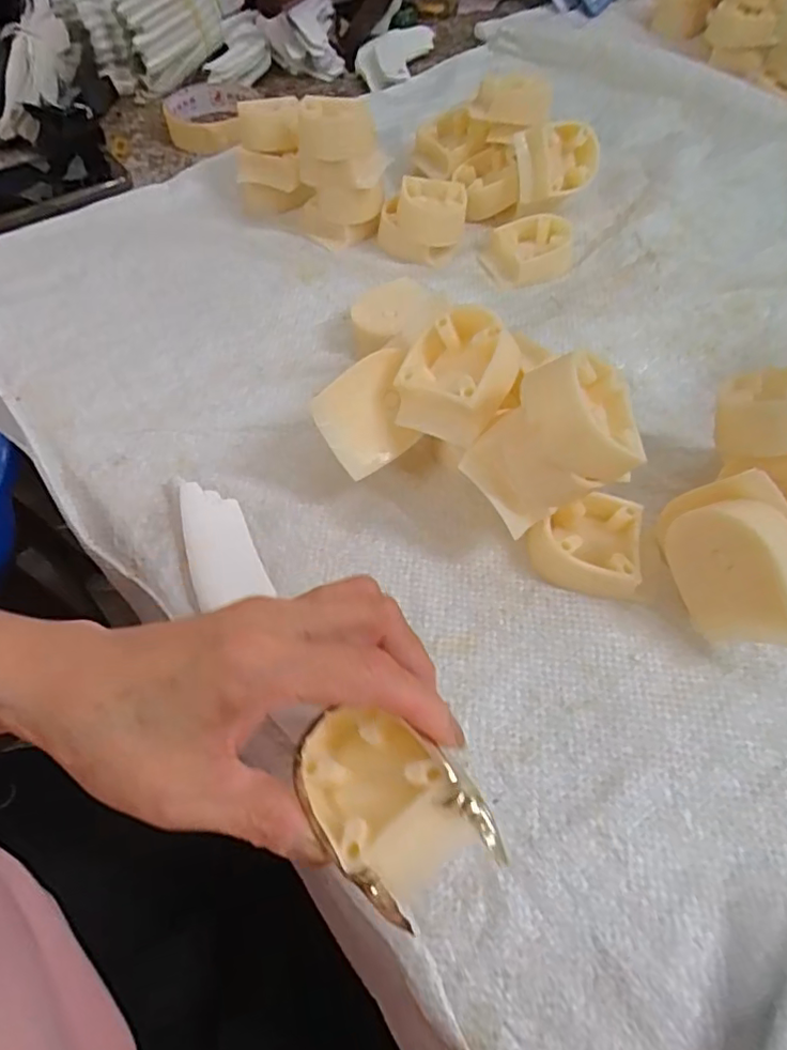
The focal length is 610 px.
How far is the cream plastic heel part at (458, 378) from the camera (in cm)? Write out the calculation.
Edge pixels: (485, 309), (423, 434)
Physical size ≈ 6.7 cm
Size in the image = √((485 - 423)² + (434 - 309)²) = 140 px
Depth = focal length × physical size / size in the image = 610 × 6.7 / 140 = 29.2 cm
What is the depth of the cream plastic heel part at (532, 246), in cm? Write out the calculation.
Edge pixels: (481, 253), (573, 253)
Physical size ≈ 6.5 cm
Size in the image = 573 - 481 = 92 px
Depth = focal length × physical size / size in the image = 610 × 6.5 / 92 = 43.1 cm
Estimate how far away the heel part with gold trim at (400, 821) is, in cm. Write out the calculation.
Edge pixels: (320, 715), (441, 870)
Physical size ≈ 6.6 cm
Size in the image = √((441 - 320)² + (870 - 715)²) = 197 px
Depth = focal length × physical size / size in the image = 610 × 6.6 / 197 = 20.4 cm
